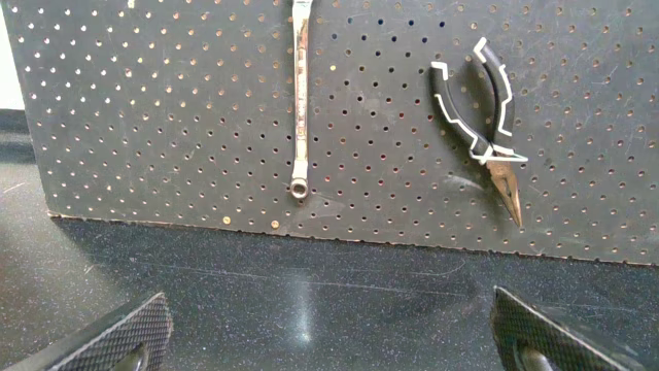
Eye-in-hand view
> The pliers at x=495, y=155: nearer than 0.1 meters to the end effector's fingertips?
No
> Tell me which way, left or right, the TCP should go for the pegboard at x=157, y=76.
left
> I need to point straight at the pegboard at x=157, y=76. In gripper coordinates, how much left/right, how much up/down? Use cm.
left: 17.4, up: 2.6
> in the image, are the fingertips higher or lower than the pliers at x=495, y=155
Lower
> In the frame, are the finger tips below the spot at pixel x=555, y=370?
No
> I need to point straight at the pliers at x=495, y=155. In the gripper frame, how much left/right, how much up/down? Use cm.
right: 14.0, down: 3.3
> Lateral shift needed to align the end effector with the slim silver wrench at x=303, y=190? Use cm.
left: 3.3
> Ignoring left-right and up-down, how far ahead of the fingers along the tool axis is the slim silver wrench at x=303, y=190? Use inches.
8.8
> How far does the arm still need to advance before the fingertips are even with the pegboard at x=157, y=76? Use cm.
24.9
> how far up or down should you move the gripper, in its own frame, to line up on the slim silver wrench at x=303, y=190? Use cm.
down: 7.7
